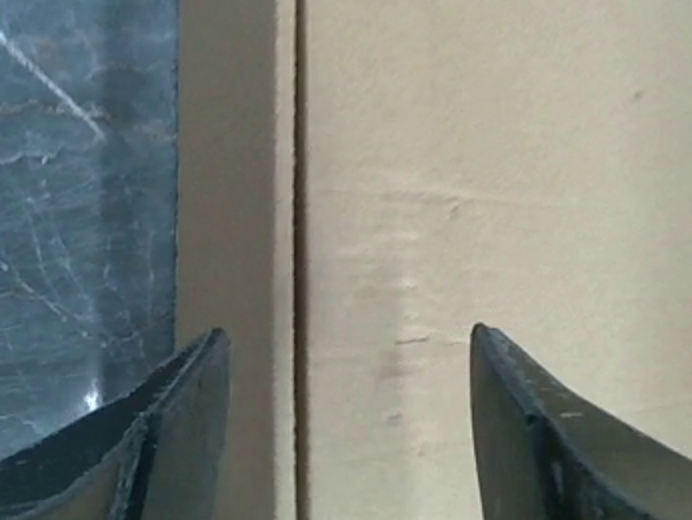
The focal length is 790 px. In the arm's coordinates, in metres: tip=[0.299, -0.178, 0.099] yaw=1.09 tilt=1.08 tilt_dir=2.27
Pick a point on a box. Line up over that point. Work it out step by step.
Box: pixel (477, 103)
Where the gripper would land: (279, 344)
Gap right in the picture ≈ 0.057 m
Gap up in the picture ≈ 0.061 m
Picture right, in the arm's axes = (cos(yaw), sin(yaw)) = (cos(1.09), sin(1.09)) = (0.462, 0.887)
Picture up, in the arm's axes = (-sin(yaw), cos(yaw)) = (-0.887, 0.462)
Move = gap right × picture right + gap up × picture up = 0.057 × (0.462, 0.887) + 0.061 × (-0.887, 0.462) = (-0.028, 0.079) m
Target = tip + move = (0.299, -0.178) + (-0.028, 0.079) = (0.271, -0.099) m
Distance to move = √((-0.028)² + 0.079²) = 0.084 m
Lined up to begin with (within 0.02 m)? 0.084 ≥ 0.02, so no
